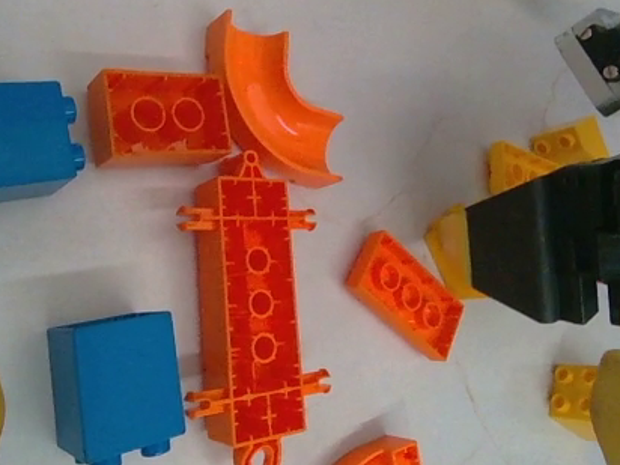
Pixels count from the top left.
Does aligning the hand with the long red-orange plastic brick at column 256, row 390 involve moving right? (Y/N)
N.

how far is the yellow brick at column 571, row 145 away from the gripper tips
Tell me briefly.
The yellow brick at column 571, row 145 is 32.7 centimeters away.

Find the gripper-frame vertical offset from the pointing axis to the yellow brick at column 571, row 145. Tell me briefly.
The gripper should go 7.6 centimeters down.

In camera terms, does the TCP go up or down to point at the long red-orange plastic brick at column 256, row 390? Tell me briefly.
I'd say down.

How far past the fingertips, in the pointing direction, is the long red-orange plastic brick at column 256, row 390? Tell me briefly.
8.6 centimeters or so.

